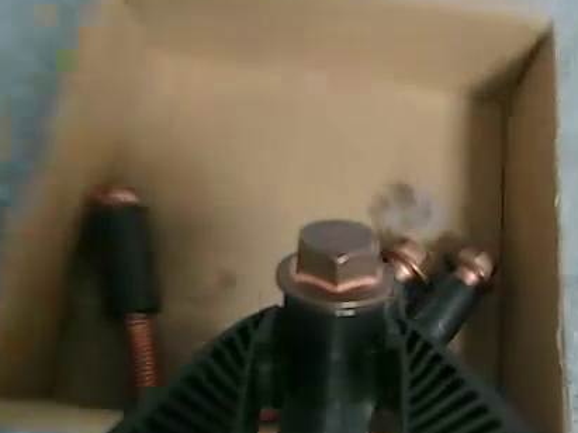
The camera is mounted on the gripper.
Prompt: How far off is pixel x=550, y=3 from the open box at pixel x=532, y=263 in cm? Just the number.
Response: 14.7

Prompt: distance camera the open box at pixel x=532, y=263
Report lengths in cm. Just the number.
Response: 20.8

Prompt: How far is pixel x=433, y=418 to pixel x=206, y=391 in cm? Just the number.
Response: 3.5

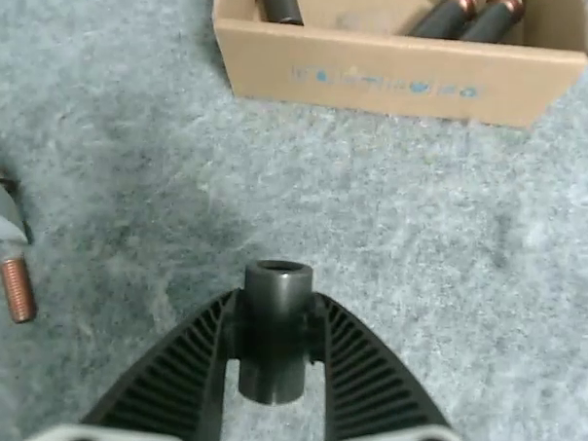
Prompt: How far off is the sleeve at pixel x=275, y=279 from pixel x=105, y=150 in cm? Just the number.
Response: 14.7

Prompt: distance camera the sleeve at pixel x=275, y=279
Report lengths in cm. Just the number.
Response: 11.1

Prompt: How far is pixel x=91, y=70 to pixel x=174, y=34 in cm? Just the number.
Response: 4.7

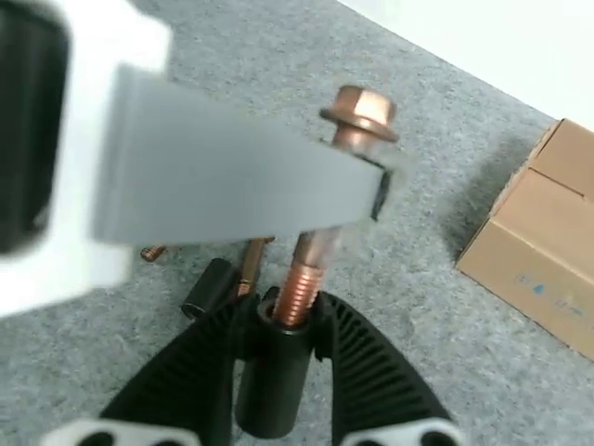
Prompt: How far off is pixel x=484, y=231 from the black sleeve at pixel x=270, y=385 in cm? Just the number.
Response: 17.6

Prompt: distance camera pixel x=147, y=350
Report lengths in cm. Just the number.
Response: 21.5

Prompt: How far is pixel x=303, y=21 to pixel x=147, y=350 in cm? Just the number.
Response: 40.3

